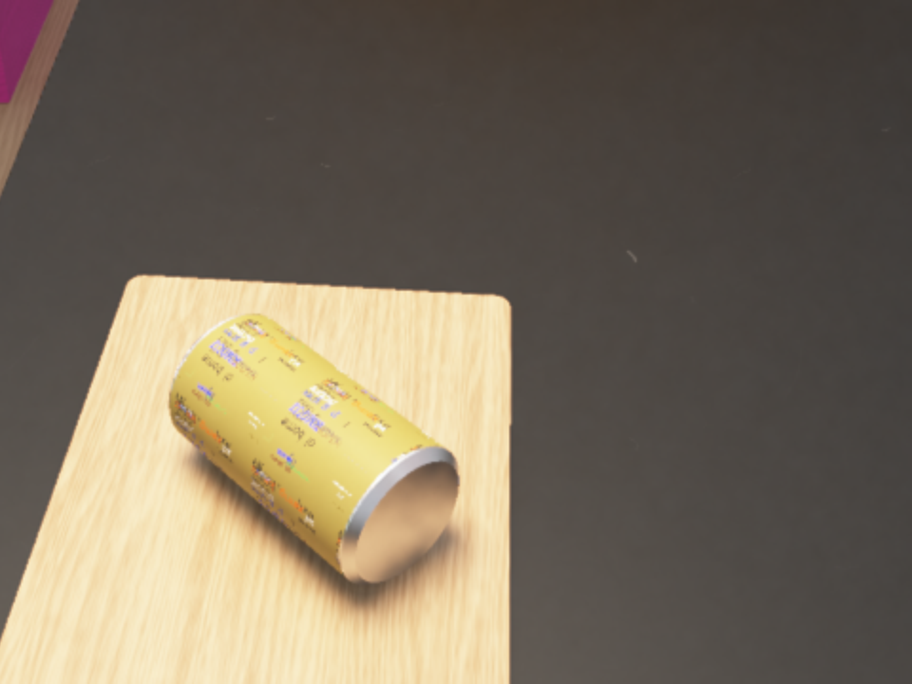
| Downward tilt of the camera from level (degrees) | 40 |
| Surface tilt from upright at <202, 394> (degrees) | 34 |
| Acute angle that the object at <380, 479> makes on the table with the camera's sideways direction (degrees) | 45 |
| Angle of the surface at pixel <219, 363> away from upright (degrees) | 61 |
